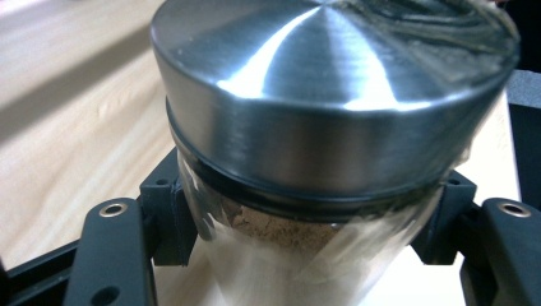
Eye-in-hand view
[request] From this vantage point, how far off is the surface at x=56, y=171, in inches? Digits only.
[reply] 8.3
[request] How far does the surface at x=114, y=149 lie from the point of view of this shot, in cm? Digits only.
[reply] 22.6
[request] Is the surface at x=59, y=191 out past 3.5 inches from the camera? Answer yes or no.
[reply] Yes
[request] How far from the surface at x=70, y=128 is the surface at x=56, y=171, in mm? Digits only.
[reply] 48
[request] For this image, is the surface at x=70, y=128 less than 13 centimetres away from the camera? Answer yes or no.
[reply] No
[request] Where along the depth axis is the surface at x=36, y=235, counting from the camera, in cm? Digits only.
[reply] 17.8
